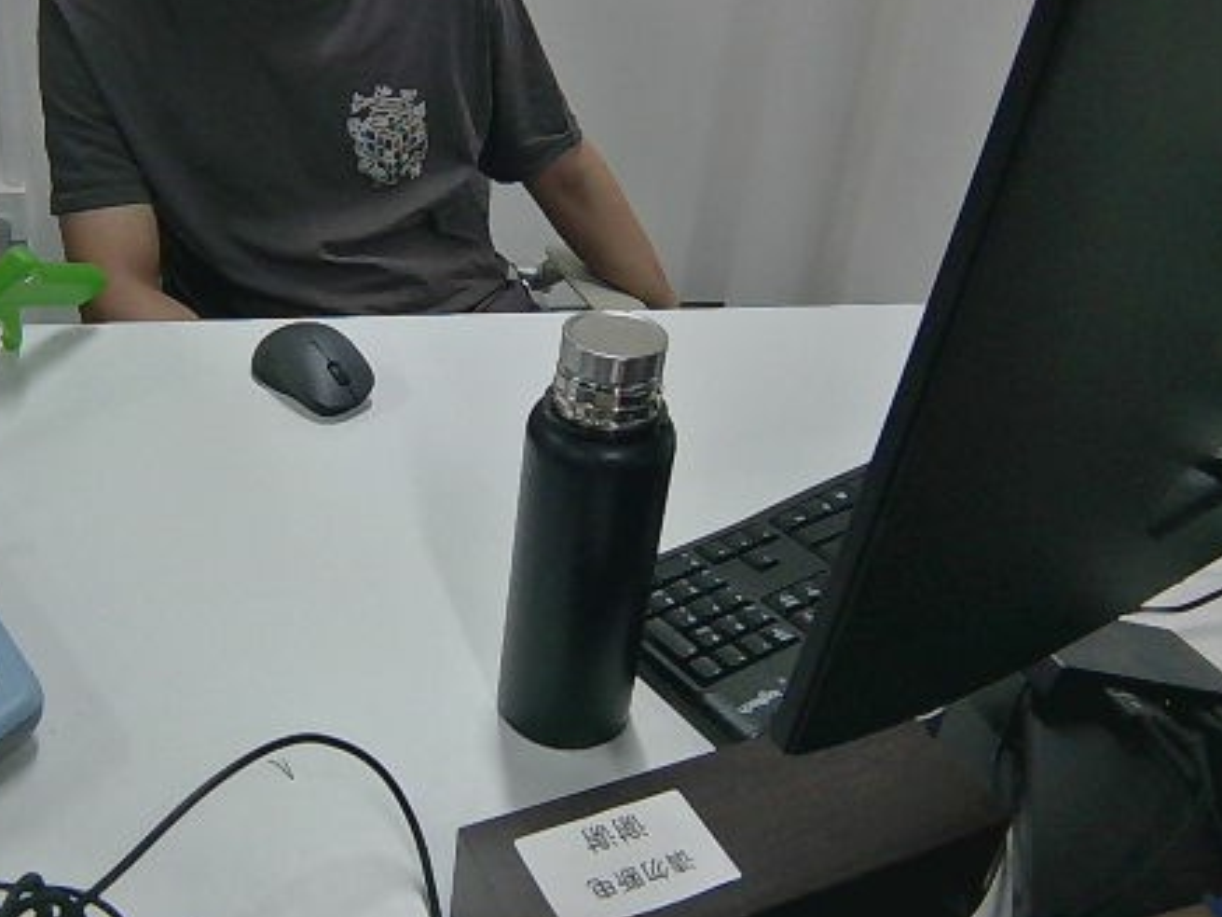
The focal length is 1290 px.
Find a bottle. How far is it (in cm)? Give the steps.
Pixel: (597, 471)
Endpoints: (518, 521), (659, 538)
Apparent size = sqrt((659 - 518)^2 + (538 - 521)^2) = 142 px
Real size: about 6.7 cm
Depth = focal length * real size / apparent size = 1290 * 6.7 / 142 = 60.9 cm
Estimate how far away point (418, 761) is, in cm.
65.2
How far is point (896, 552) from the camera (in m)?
0.433
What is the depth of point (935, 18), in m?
1.864
